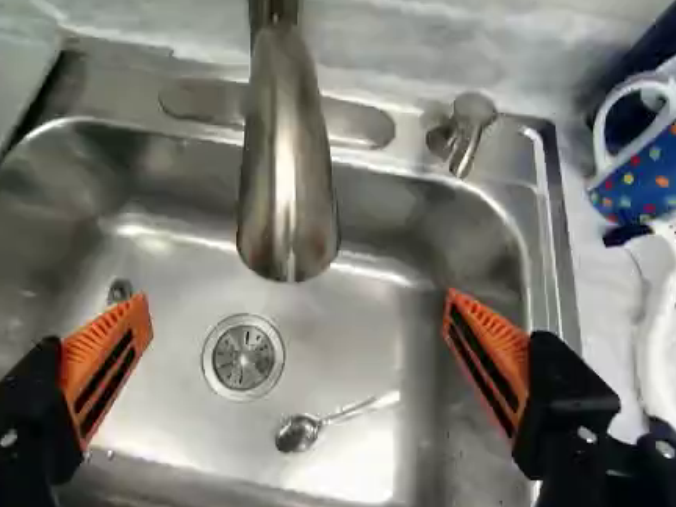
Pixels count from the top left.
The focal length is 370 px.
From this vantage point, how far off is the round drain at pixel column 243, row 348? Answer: 20.6 in
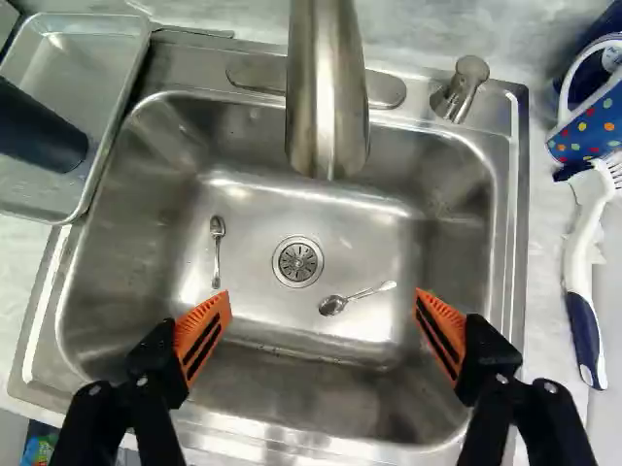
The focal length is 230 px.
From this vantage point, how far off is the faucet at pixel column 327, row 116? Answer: 4.7 in
